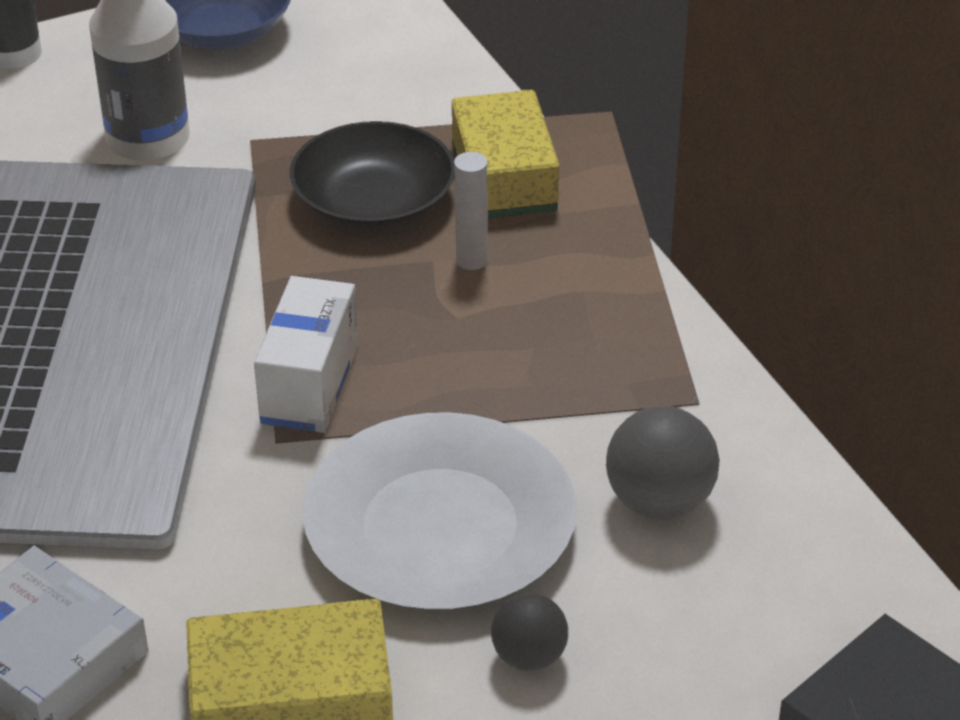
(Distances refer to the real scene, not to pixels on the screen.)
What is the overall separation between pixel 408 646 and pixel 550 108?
1.585 metres

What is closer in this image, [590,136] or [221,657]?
[221,657]

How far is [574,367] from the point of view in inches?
54.32

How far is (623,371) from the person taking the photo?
1.377 meters

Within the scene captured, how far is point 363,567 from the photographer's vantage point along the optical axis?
1.238 meters

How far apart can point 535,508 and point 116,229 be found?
1.257ft

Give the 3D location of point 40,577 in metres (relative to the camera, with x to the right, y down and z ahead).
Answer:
(-0.246, 0.122, 1.208)

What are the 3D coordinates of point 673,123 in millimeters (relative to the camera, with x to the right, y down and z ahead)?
(241, -294, 2689)

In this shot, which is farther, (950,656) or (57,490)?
(57,490)

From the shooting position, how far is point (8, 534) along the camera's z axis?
125.9cm

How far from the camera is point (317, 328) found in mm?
1330

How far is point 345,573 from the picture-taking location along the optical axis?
4.025 feet

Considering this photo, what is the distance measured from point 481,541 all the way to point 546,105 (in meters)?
1.520

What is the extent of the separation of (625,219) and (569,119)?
12.4 cm

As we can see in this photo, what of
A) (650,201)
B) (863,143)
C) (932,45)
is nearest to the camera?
(932,45)

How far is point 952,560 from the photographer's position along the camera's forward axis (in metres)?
1.853

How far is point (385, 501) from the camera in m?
1.287
